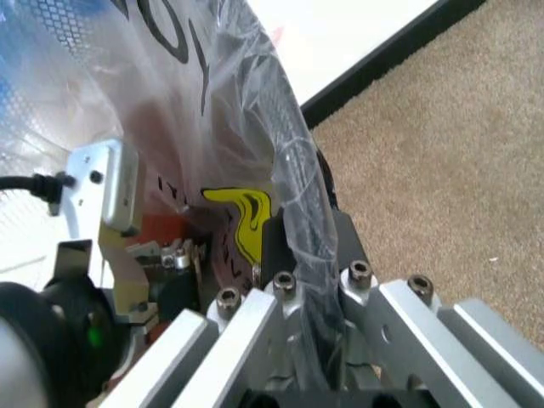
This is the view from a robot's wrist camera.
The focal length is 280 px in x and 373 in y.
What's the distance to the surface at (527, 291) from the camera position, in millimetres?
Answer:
It's about 328 mm away.
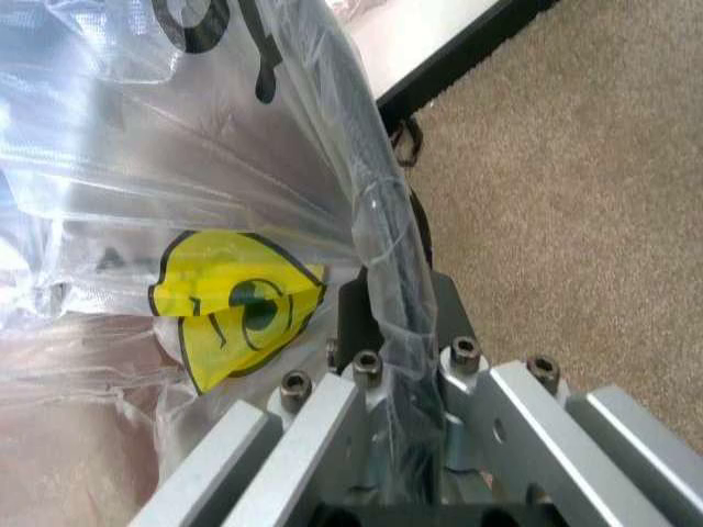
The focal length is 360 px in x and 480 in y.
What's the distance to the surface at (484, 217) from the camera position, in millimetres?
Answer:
It's about 431 mm away.
